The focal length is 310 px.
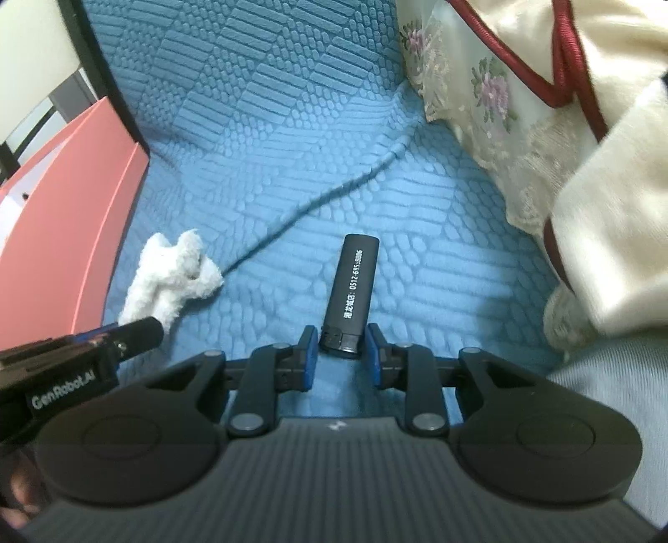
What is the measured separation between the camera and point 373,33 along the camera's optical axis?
0.968ft

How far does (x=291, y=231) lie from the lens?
0.237 metres

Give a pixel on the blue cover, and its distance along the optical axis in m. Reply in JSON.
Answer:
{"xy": [326, 196], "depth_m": 0.250}

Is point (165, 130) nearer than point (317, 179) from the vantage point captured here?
No

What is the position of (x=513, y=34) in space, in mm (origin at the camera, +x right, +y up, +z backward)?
(113, 143, -136)

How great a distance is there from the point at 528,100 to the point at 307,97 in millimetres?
267

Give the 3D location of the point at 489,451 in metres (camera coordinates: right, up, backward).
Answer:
(0.028, -0.036, -0.044)

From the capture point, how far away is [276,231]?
0.789 feet

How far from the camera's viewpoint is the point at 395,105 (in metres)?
0.315

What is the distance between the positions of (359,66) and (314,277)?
0.277 metres

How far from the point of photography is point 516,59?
0.141 metres

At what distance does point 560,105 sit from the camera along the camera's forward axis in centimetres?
11.5

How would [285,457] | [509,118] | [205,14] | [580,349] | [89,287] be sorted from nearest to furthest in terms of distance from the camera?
[285,457] < [580,349] < [509,118] < [89,287] < [205,14]

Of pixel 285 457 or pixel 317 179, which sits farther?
pixel 317 179

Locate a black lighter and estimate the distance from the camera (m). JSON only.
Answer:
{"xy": [351, 288], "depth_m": 0.181}

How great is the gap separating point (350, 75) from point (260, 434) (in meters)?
0.382

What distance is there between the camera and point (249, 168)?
0.299 metres

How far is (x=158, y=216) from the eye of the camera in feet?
0.942

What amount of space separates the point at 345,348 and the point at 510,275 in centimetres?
11.9
